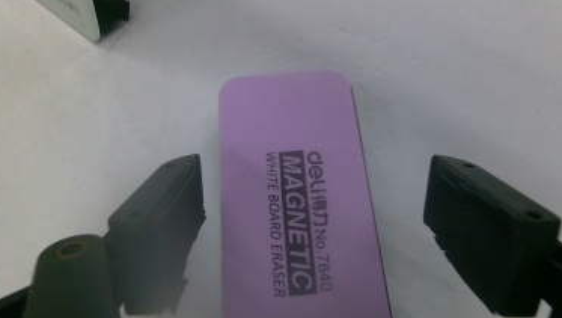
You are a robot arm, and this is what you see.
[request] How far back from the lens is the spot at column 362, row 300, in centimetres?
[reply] Estimated at 9.8 centimetres.
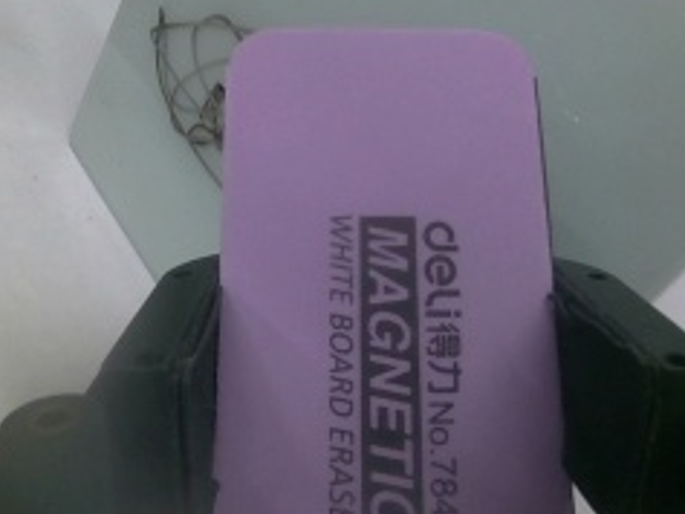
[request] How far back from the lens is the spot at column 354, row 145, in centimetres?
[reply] Estimated at 8.4 centimetres.
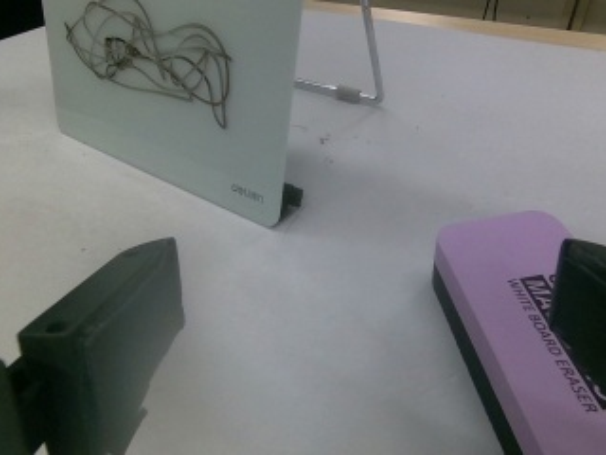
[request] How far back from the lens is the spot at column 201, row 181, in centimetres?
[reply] Estimated at 23.3 centimetres.
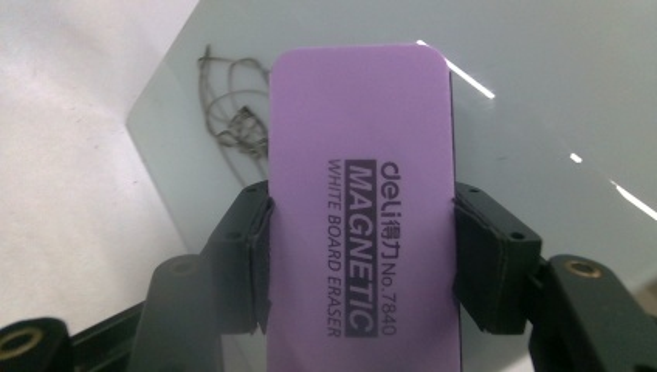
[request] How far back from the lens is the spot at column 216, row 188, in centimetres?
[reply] Estimated at 16.4 centimetres.
